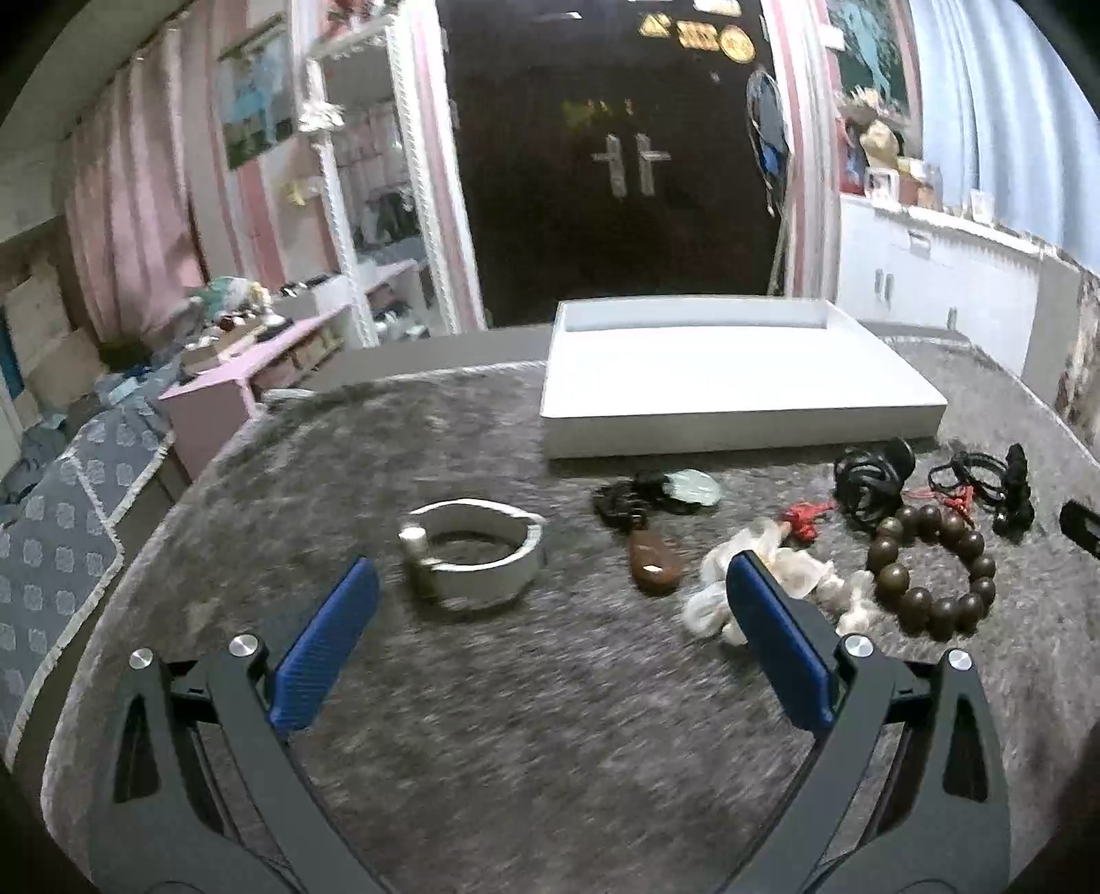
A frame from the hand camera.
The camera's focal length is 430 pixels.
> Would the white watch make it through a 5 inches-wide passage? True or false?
true
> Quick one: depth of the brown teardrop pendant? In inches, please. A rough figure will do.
8
